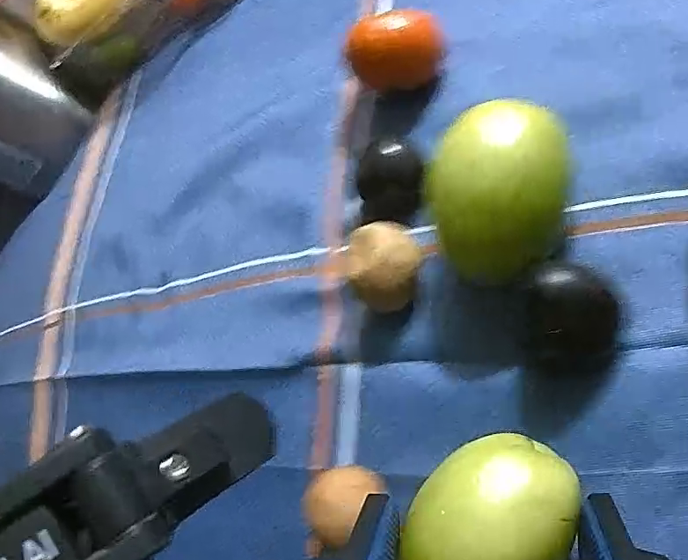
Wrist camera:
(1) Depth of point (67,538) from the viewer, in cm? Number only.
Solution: 7.2
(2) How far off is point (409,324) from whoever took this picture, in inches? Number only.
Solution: 6.5
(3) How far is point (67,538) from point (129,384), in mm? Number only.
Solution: 177
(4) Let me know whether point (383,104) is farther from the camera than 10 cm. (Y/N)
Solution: Y
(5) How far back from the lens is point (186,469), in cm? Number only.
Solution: 10.1
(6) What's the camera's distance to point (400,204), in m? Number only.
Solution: 0.174
